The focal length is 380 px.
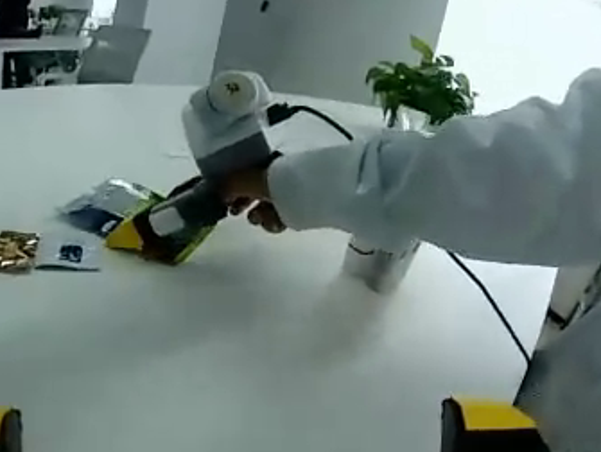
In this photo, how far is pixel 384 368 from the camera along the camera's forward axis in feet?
0.992

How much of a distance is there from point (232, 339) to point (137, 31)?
2184 mm

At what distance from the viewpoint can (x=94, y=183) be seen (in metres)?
0.426

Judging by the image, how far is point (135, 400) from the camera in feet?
0.677

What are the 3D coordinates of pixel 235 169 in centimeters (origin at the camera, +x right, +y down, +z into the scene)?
(-5.1, -4.5, 29.8)

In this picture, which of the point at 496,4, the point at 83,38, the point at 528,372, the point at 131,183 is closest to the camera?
the point at 528,372

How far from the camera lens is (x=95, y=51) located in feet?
6.145

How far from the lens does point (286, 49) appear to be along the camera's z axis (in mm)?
3145

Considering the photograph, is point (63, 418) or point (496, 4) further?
point (496, 4)

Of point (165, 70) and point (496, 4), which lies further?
point (165, 70)

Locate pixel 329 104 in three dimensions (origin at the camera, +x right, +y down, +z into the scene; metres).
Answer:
(0.128, -0.491, 1.499)

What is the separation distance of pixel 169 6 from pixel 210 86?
278.3 centimetres

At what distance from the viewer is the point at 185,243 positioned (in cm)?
34.0

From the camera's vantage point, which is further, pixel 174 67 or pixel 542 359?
pixel 174 67

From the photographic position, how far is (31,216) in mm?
330

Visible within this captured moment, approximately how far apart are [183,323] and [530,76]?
8.604ft

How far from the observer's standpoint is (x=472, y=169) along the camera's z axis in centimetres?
22.3

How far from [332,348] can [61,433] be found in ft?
0.711

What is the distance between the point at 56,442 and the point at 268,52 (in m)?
3.574

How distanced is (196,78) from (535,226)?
312.5cm

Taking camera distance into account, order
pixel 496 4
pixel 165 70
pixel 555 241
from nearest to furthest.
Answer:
pixel 555 241
pixel 496 4
pixel 165 70

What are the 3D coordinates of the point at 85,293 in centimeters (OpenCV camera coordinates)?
(-17.3, 5.5, 26.9)

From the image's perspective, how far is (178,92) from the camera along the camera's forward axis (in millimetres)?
1015
